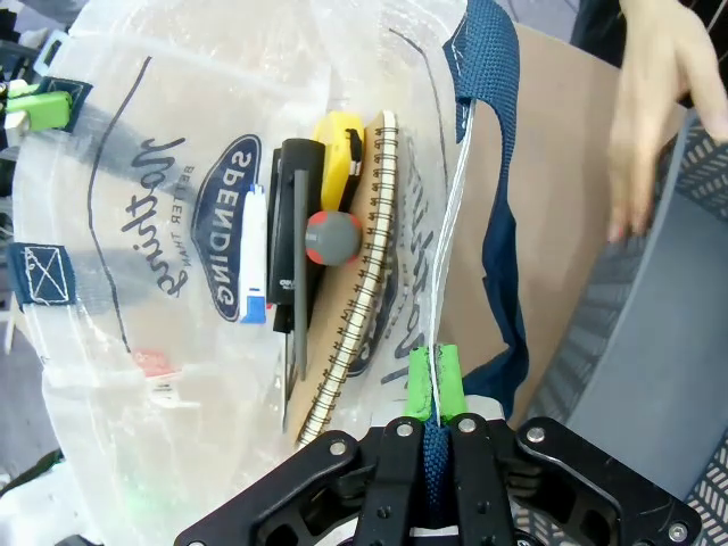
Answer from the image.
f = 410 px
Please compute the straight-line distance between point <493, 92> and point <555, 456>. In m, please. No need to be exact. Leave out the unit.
0.11
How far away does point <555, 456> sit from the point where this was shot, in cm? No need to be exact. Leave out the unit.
8
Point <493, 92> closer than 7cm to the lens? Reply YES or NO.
NO
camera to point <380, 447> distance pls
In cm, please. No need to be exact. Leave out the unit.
9
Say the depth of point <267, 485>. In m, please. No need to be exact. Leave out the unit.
0.08
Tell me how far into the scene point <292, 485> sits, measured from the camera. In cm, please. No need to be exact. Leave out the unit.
8
